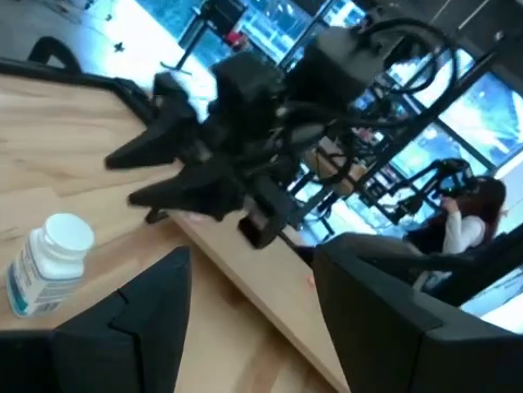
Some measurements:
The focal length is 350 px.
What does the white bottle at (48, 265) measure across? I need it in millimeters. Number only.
52
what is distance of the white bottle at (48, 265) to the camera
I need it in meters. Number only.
0.27
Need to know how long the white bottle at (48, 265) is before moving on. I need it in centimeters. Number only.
9
